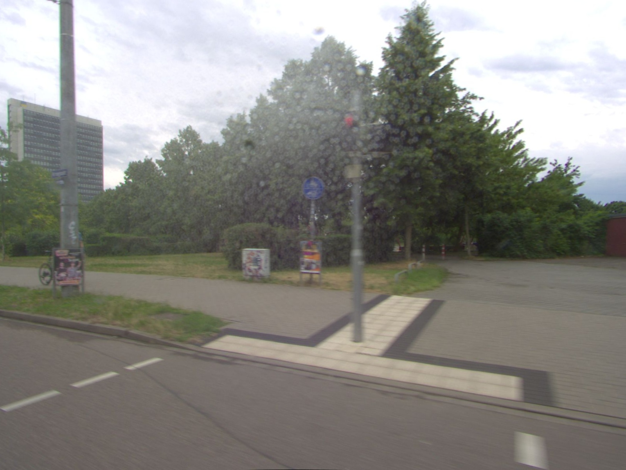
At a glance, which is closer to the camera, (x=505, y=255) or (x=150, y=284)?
(x=150, y=284)

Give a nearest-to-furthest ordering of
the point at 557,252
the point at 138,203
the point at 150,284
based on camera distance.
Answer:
the point at 150,284 → the point at 557,252 → the point at 138,203

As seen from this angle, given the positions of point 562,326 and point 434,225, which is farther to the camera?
point 434,225

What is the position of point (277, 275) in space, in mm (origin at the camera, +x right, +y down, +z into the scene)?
(-1288, 1407, 13884)

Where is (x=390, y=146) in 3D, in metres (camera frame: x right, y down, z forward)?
(1.05, -1.17, 5.35)

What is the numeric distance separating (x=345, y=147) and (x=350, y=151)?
0.09 meters

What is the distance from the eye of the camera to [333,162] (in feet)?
69.2

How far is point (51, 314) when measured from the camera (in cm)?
733

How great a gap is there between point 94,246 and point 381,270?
23886 mm

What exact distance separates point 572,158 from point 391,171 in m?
33.0

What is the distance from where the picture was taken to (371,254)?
64.7 feet

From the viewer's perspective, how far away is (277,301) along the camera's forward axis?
28.3 feet

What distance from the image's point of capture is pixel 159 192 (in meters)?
49.3

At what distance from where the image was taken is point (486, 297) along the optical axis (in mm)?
9166

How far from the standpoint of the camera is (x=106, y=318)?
7.01 meters

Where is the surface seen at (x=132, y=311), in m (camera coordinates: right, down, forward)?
(-3.64, 1.47, 7.52)

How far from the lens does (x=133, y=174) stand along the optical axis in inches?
2468

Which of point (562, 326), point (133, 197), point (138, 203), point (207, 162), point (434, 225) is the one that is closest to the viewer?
point (562, 326)

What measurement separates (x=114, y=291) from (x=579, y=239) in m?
24.6

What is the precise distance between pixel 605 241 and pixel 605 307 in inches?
749

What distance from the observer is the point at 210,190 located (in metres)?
33.4

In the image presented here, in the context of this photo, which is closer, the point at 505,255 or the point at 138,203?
the point at 505,255

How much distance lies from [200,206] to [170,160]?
879 cm
